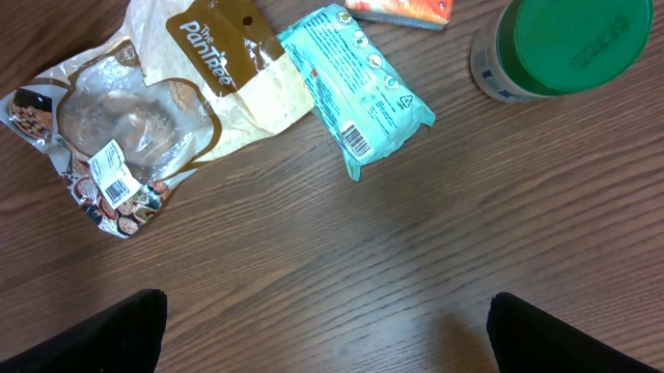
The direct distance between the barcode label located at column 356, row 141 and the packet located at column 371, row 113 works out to 2.4 cm.
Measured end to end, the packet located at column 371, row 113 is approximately 11.9 cm.
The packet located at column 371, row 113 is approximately 6.3 cm in width.
